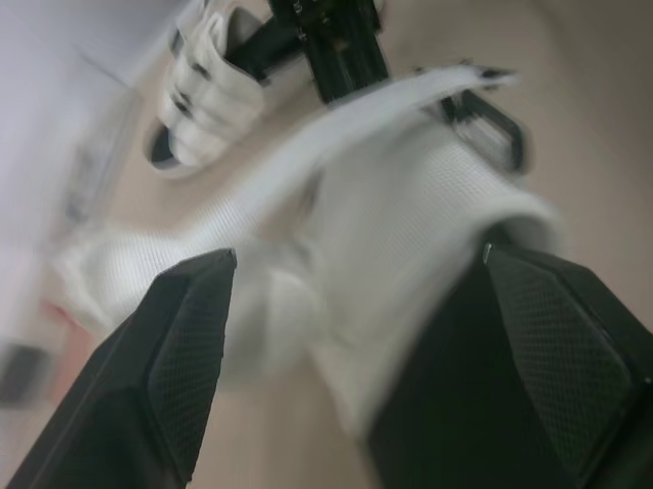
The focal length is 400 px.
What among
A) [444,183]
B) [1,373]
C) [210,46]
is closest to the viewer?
[444,183]

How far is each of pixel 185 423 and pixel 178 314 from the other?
0.76 inches

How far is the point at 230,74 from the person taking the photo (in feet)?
0.957

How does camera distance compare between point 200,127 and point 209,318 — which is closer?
point 209,318

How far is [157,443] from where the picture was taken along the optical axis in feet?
0.198

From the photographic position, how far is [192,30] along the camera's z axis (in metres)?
0.324

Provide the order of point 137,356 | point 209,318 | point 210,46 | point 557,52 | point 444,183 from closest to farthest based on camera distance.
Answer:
1. point 137,356
2. point 209,318
3. point 444,183
4. point 557,52
5. point 210,46

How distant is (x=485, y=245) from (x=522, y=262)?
1.9 cm

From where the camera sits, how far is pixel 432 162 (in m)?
0.121

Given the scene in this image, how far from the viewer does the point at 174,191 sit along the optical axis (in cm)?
38.7

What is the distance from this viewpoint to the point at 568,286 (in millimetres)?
70

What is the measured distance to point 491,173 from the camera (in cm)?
10.8

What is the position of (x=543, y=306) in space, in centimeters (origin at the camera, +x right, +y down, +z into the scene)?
(4.1, 1.2, 7.6)

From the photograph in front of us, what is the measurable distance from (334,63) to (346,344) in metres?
0.124

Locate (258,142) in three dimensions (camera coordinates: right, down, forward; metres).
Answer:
(-0.054, -0.080, 0.317)

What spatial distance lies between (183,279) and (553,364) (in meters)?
0.070

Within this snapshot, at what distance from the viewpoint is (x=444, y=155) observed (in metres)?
0.120

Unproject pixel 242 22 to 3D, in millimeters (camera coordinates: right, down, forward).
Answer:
(-70, -180, 326)

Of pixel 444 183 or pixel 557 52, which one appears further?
pixel 557 52

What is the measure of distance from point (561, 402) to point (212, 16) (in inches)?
13.69

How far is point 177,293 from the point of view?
70mm

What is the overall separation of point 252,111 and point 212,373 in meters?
0.266
